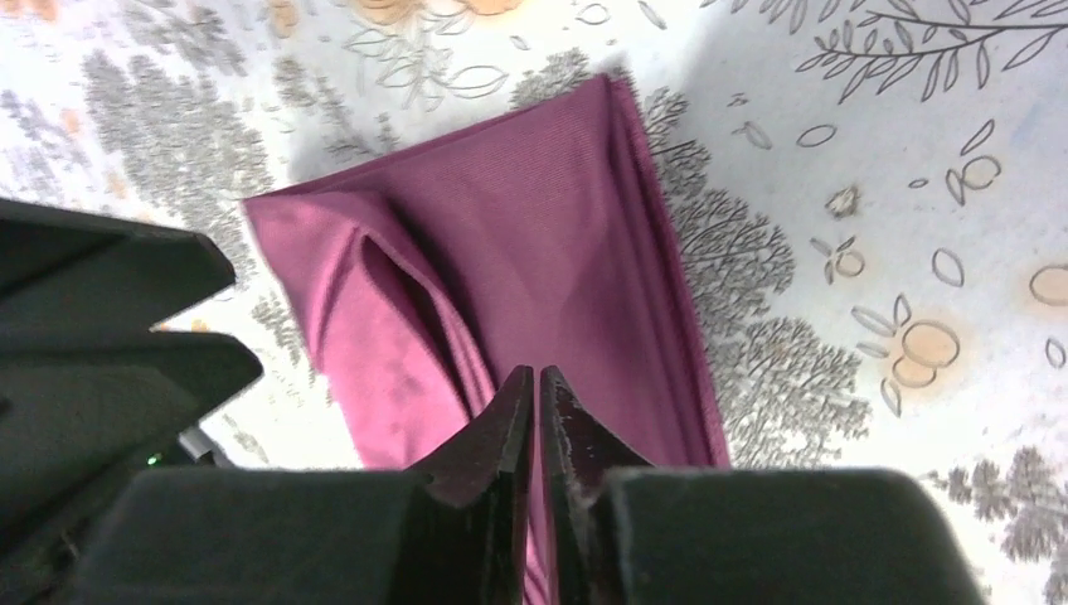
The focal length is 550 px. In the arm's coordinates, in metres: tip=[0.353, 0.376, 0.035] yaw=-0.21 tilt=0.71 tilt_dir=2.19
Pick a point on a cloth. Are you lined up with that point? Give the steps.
Cloth: at (472, 259)
Where the gripper would land if it went straight down: (577, 342)
Error right in the picture ≈ -0.037 m
Error up in the picture ≈ 0.021 m
Picture right, in the arm's axes = (cos(yaw), sin(yaw)) = (cos(-0.21), sin(-0.21)) = (0.978, -0.208)
Picture up, in the arm's axes = (-sin(yaw), cos(yaw)) = (0.208, 0.978)
Move = error right × picture right + error up × picture up = -0.037 × (0.978, -0.208) + 0.021 × (0.208, 0.978) = (-0.032, 0.028) m
Target = tip + move = (0.353, 0.376) + (-0.032, 0.028) = (0.321, 0.404) m
Length of the move = √((-0.032)² + 0.028²) = 0.043 m
Lined up (within 0.02 m)? 0.043 ≥ 0.02, so no
